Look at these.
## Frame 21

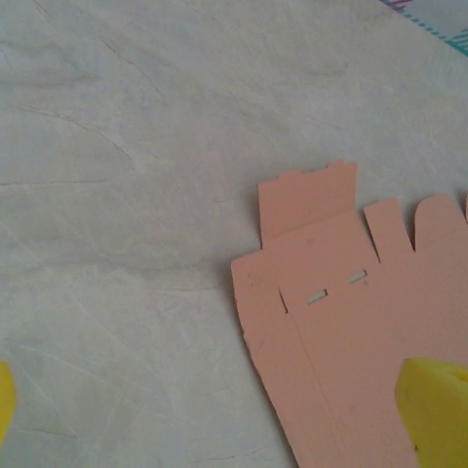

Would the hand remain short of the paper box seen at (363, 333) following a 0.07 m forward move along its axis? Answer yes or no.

yes

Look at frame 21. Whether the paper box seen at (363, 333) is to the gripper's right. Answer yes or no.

yes

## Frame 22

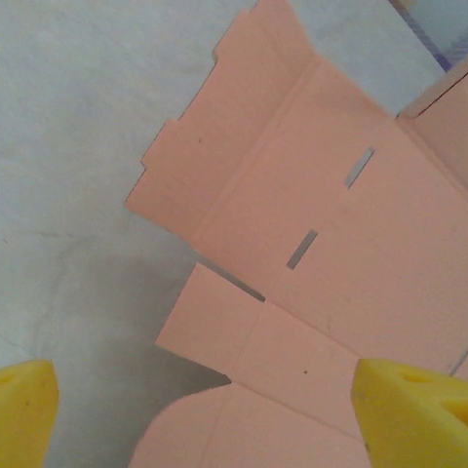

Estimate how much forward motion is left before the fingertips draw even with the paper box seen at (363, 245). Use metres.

0.092

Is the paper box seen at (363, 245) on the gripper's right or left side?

right

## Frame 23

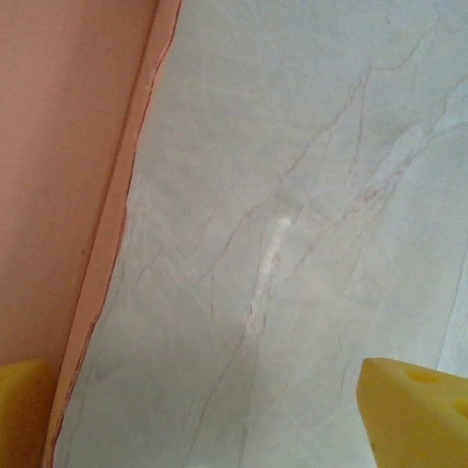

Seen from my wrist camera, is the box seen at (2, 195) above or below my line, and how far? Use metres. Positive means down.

-0.039

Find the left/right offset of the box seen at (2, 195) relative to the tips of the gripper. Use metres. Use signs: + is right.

-0.052

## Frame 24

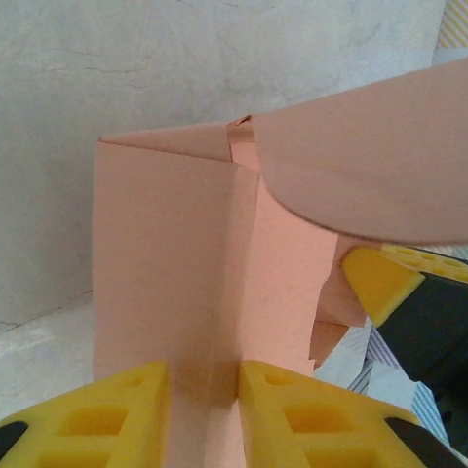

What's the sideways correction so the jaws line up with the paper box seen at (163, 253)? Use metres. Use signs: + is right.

-0.010

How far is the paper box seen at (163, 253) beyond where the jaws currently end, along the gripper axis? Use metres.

0.011

